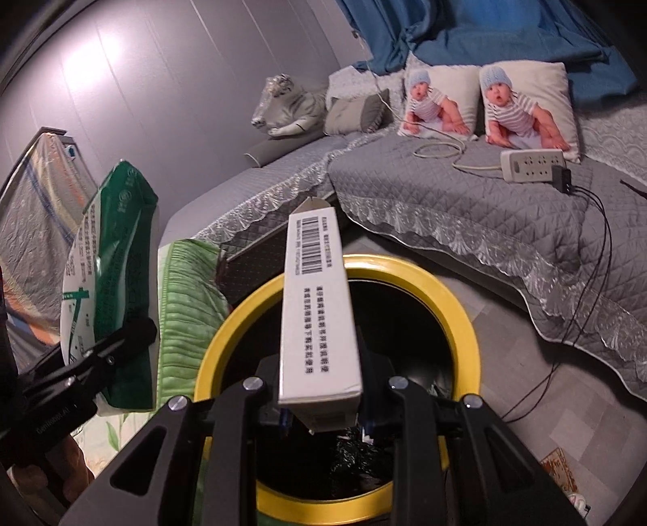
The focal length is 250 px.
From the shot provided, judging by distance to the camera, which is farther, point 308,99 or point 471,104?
point 308,99

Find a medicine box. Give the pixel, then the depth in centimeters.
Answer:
(320,308), 8.7 centimeters

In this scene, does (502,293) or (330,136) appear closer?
(502,293)

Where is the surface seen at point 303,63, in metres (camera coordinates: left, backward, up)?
(0.179, -1.563, 1.833)

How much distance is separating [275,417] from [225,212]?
1.087m

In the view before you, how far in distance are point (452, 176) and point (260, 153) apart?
142.4 centimetres

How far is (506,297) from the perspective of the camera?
60.3cm

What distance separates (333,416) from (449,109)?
108.2cm

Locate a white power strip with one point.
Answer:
[532, 164]

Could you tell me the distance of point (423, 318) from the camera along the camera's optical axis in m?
0.232

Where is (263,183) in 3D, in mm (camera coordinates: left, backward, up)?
(301, -1157, 460)

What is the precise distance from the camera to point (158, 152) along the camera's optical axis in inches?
54.52

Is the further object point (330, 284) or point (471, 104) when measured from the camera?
point (471, 104)

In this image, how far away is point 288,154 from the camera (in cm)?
154.5

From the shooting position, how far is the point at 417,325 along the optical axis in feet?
0.801

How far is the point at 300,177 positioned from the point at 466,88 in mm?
844

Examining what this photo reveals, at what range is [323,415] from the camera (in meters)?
0.077

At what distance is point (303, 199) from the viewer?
1.061 meters

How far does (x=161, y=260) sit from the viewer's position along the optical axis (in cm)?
51.5
